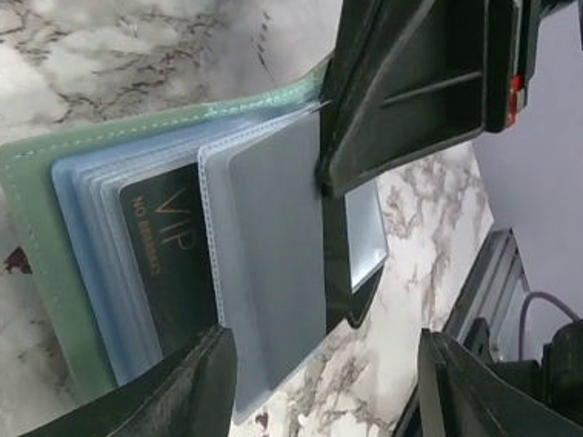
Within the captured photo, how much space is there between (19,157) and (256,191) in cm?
6.1

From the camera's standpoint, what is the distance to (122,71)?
25.7cm

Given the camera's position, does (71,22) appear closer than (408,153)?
No

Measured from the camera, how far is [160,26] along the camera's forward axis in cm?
28.4

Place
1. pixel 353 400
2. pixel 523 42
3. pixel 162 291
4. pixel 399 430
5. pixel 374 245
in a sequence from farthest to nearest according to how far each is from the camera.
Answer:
pixel 399 430
pixel 353 400
pixel 374 245
pixel 523 42
pixel 162 291

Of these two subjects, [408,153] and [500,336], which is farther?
[500,336]

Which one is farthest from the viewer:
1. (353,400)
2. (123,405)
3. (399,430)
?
(399,430)

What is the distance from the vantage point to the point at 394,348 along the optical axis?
42.0 centimetres

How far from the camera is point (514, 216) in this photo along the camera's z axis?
2.449 feet

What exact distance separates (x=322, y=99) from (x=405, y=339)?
0.276m

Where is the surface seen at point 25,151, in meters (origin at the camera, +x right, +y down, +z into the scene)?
(-0.068, -0.017, 0.163)

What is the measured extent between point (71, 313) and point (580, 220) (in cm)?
68.4

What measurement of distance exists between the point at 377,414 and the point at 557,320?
19.24 inches

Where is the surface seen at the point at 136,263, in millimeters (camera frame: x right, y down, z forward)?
(-41, 12, 165)

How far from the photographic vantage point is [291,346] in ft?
0.672

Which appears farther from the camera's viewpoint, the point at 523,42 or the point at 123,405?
the point at 523,42

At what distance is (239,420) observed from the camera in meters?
0.188

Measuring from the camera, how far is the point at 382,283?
0.423m

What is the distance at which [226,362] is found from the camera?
0.143 m

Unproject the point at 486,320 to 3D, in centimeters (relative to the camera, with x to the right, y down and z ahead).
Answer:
(20.4, 10.6, 60.6)

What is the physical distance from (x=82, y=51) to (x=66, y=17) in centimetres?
1.3

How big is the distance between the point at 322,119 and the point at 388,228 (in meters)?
0.262

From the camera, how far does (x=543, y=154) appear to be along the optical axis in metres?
0.706
